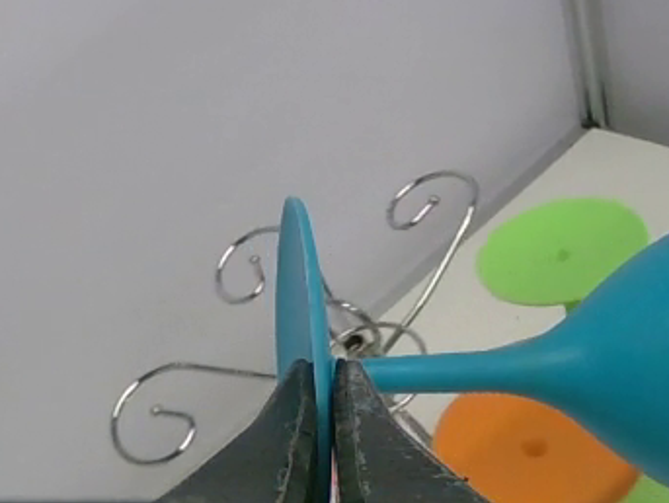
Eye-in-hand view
Question: Can you see whether point (504, 326) or point (644, 338) is farther from the camera? Return JSON.
Answer: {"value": "point (504, 326)"}

Question: How long would a straight line from point (131, 484) to point (451, 133) be? Give it in millimeters. No need to be exact. Return JSON.
Answer: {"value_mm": 508}

Question: Would you say point (131, 484) lies more than 330 millimetres from where the camera is? Return JSON.
Answer: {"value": true}

Question: What is the true 3D distance from point (504, 326) to point (309, 199)? Give it in millimeters. No need to be exact. Return JSON.
Answer: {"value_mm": 234}

Question: Which lies at a shorter distance from the camera: point (451, 133) or point (174, 299)? Return JSON.
Answer: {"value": "point (174, 299)"}

Question: Depth to point (309, 199), please. Give it in millimeters. No need to be exact. Return JSON.
Answer: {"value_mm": 774}

Question: From this vantage point, how far off is point (410, 145)? Give it in millimeters. No need to be exact. Return JSON.
Answer: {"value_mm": 834}

Question: Taking depth into account, what's the distance between point (644, 338) and point (174, 299)? Give it in millimeters. No need to be exact. Return JSON.
Answer: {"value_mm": 602}

